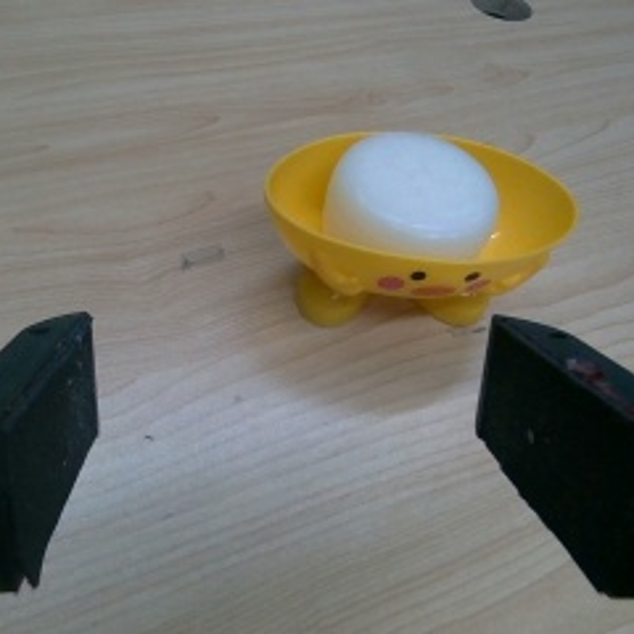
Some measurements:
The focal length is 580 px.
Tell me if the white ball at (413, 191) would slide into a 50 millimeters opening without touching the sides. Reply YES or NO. NO
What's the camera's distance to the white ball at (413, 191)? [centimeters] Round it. 21
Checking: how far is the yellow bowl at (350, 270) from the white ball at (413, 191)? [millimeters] 38
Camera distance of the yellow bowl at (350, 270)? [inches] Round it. 8
